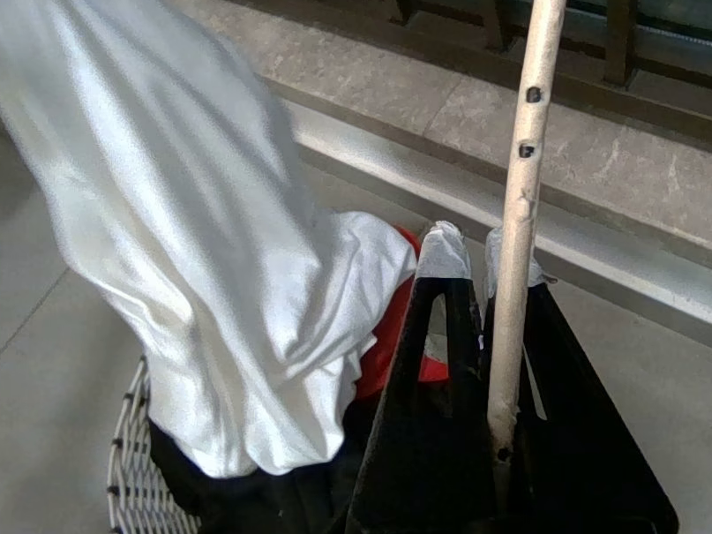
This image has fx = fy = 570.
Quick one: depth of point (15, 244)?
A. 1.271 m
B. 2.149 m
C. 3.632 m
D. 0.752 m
A
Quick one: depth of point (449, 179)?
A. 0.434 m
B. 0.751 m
B
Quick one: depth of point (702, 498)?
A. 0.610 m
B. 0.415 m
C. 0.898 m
A
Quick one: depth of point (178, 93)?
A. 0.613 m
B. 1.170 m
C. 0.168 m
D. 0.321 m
D
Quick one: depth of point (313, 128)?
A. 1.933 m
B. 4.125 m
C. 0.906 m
C
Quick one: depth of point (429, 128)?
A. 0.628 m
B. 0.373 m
A
